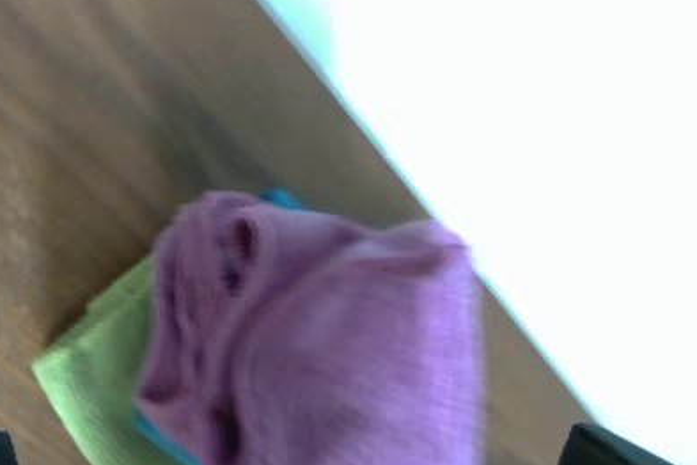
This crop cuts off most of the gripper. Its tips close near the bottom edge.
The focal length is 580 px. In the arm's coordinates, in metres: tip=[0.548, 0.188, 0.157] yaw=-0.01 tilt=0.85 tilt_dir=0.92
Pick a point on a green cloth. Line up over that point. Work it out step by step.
Green cloth: at (86, 368)
Where the gripper would land: (49, 402)
Error right in the image: about 0.010 m
Error up in the image: about 0.012 m
Image right, in the arm's axes = (cos(yaw), sin(yaw)) = (cos(-0.01), sin(-0.01)) = (1.000, -0.010)
Image up, in the arm's axes = (-sin(yaw), cos(yaw)) = (0.010, 1.000)
Move = error right * image right + error up * image up = 0.010 * (1.000, -0.010) + 0.012 * (0.010, 1.000) = (0.010, 0.012) m
New position = tip + move = (0.548, 0.188) + (0.010, 0.012) = (0.558, 0.200) m
Distance to move = sqrt(0.010^2 + 0.012^2) = 0.016 m
Lined up already (within 0.02 m)? 0.016 < 0.02, so yes
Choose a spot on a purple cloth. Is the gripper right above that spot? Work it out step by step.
Purple cloth: at (311, 377)
Where the gripper would land: (49, 402)
Error right in the image: about 0.058 m
Error up in the image: about 0.011 m
Image right, in the arm's axes = (cos(yaw), sin(yaw)) = (cos(-0.01), sin(-0.01)) = (1.000, -0.010)
Image up, in the arm's axes = (-sin(yaw), cos(yaw)) = (0.010, 1.000)
Move = error right * image right + error up * image up = 0.058 * (1.000, -0.010) + 0.011 * (0.010, 1.000) = (0.058, 0.010) m
New position = tip + move = (0.548, 0.188) + (0.058, 0.010) = (0.606, 0.198) m
Distance to move = sqrt(0.058^2 + 0.010^2) = 0.059 m
Lined up (within 0.02 m)? 0.059 >= 0.02, so no
